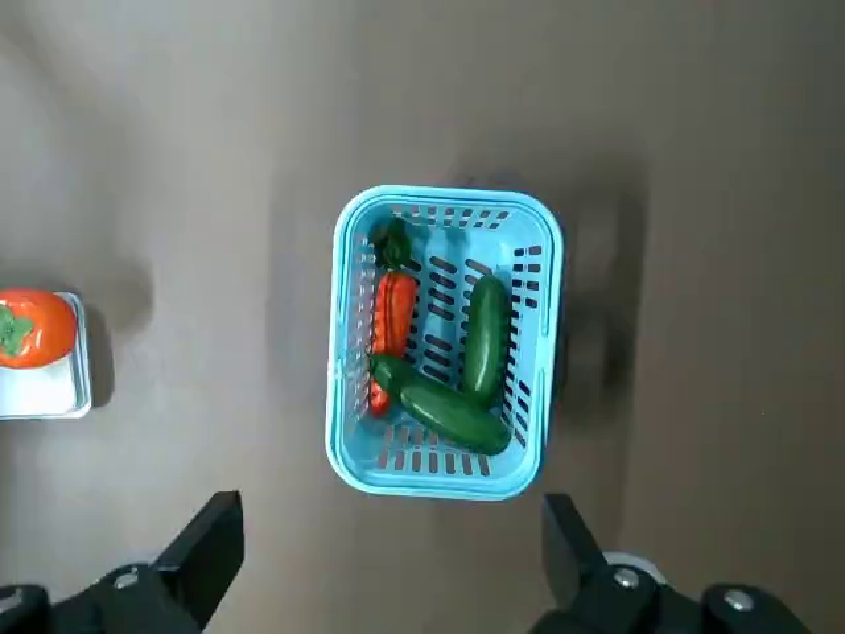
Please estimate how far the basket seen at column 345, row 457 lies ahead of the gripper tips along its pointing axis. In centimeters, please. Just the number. 29.7
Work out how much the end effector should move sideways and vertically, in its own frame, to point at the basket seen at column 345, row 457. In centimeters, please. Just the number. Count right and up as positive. [-6.4, -10.6]
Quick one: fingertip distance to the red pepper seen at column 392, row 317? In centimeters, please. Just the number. 40.9
